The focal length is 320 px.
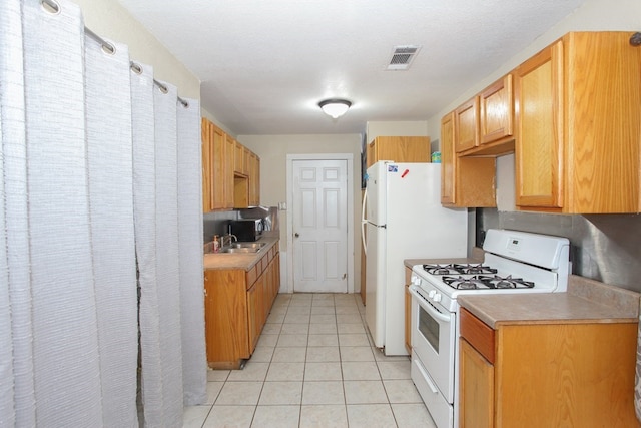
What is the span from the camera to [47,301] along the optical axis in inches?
38.7

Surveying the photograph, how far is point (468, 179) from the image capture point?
2.36 m

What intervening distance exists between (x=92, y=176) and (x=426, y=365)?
2.03 m

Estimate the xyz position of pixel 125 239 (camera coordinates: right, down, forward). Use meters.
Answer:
(-0.80, 0.10, 1.33)

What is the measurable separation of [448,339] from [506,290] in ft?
1.33

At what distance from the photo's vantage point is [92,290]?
109cm

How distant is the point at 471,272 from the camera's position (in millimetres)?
2137

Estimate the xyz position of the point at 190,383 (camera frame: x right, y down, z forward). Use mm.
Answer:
(-848, 1107, 2117)

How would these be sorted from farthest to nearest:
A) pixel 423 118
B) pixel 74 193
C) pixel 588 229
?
pixel 423 118
pixel 588 229
pixel 74 193

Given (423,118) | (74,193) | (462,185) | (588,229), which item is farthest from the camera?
(423,118)

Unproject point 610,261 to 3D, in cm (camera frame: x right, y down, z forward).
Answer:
(136, 22, 152)

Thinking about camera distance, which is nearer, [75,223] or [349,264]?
[75,223]

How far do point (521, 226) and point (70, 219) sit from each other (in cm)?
242

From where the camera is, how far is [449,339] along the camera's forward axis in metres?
1.69

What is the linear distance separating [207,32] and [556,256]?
87.7 inches

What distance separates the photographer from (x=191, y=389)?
2119 mm

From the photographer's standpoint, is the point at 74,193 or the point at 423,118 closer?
the point at 74,193

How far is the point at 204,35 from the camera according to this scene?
1.82 metres

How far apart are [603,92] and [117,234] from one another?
6.63 feet

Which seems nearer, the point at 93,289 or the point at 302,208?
the point at 93,289

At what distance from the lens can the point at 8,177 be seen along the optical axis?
84cm

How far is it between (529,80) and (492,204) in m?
1.07

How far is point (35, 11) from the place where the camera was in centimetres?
94
